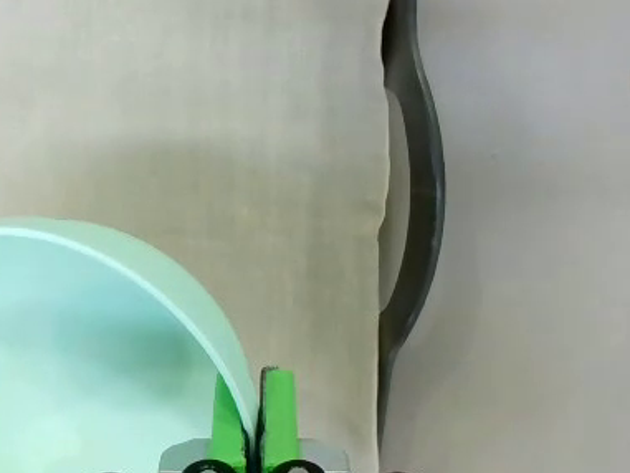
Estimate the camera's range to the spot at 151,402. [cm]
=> 17.1 cm
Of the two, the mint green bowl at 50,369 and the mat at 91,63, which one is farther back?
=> the mat
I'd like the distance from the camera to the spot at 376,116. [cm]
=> 21.4 cm
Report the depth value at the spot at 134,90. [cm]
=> 22.5 cm
